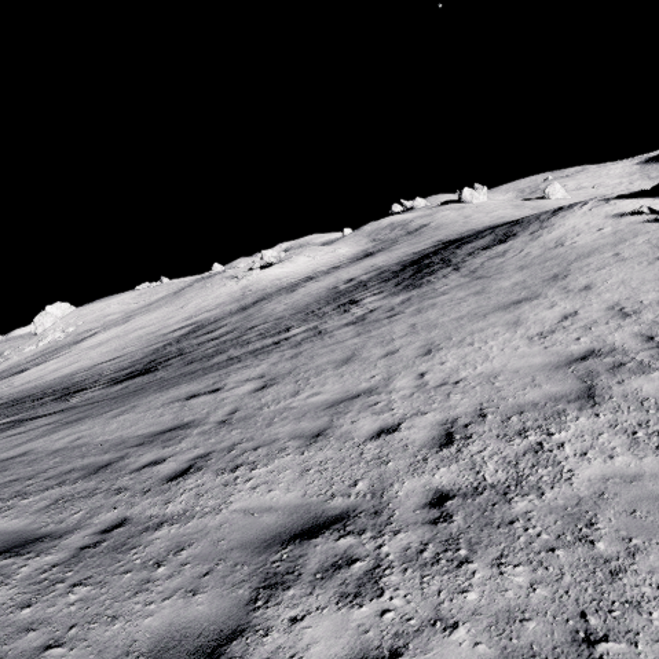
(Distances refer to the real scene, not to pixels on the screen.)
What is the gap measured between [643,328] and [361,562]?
24.8 feet

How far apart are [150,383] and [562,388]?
14.2 m

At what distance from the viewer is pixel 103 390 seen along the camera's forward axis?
1792 cm

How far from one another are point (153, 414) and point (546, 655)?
32.9 ft

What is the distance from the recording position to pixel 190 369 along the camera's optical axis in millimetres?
16740

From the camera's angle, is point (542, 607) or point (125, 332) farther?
point (125, 332)

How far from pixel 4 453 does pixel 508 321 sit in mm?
12747

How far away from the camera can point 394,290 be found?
18887mm

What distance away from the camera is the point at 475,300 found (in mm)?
13436

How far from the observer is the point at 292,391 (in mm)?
10006

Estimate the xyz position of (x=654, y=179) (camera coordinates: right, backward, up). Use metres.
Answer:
(49.92, -67.97, 23.09)

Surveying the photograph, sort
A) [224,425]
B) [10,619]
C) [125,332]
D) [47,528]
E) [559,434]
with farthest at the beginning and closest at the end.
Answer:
[125,332] > [224,425] > [47,528] > [559,434] > [10,619]

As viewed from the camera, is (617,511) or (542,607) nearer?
(542,607)

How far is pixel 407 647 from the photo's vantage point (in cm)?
307

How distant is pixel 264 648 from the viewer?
3.24 m

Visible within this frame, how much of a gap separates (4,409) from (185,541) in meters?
20.3

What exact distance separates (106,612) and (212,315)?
31440mm

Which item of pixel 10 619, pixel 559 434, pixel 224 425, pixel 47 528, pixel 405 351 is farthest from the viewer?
pixel 405 351

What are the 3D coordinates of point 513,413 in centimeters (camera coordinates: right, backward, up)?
(270, -648, -123)

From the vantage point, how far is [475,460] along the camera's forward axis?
5509 millimetres

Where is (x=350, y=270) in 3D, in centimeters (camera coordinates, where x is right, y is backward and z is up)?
(155, -3344, 450)

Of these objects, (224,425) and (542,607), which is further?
(224,425)

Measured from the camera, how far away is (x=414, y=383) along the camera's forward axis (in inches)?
340
